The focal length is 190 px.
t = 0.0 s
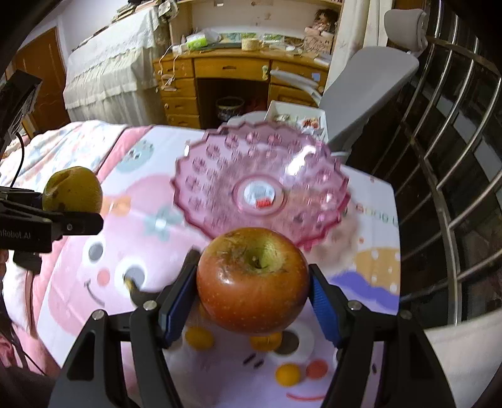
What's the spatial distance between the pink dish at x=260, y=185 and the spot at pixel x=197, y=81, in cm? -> Around 113.0 centimetres
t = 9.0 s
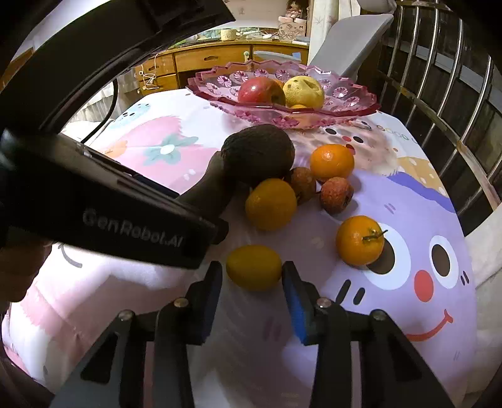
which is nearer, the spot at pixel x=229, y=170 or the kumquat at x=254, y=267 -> The kumquat at x=254, y=267
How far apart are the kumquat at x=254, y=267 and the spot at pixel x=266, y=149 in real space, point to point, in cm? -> Around 8.6 centimetres
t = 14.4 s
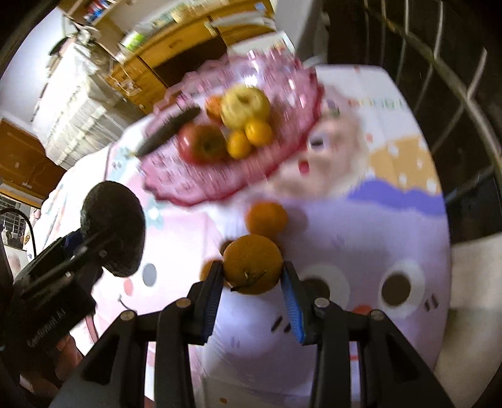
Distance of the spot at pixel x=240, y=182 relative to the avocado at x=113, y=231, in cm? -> Around 11.6 centimetres
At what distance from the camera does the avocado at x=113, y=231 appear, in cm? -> Around 9.3 centimetres
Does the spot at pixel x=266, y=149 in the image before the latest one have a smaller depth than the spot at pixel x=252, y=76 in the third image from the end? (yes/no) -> Yes
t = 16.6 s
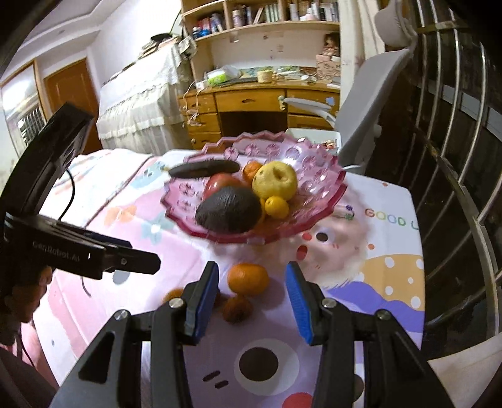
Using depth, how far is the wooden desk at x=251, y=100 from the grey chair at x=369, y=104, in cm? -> Around 89.4 centimetres
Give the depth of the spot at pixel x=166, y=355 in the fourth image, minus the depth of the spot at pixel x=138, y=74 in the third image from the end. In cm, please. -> -83.2 centimetres
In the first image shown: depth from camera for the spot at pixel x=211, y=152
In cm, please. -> Around 33.4 centimetres
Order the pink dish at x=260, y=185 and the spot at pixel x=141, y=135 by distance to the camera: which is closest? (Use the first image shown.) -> The pink dish at x=260, y=185
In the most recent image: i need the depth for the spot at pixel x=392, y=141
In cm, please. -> Around 54.9 centimetres
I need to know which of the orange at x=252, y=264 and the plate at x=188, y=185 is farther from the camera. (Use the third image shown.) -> The plate
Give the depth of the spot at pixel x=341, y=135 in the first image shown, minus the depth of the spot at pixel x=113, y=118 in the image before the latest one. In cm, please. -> -59.3 centimetres
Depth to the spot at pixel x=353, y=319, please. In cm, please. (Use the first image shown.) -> Around 6.3 centimetres
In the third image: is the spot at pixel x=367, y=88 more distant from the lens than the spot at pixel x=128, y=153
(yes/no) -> No
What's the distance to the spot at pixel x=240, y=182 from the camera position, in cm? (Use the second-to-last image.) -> Around 17.4 centimetres
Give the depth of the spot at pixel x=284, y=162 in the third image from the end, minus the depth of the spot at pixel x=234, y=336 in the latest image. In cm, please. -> -3.0 centimetres
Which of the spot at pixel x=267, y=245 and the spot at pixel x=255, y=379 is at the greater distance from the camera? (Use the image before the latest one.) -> The spot at pixel x=255, y=379
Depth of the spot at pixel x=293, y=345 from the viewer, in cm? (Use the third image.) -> Around 18.0 centimetres
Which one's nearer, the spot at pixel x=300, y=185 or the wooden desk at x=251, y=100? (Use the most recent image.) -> The spot at pixel x=300, y=185
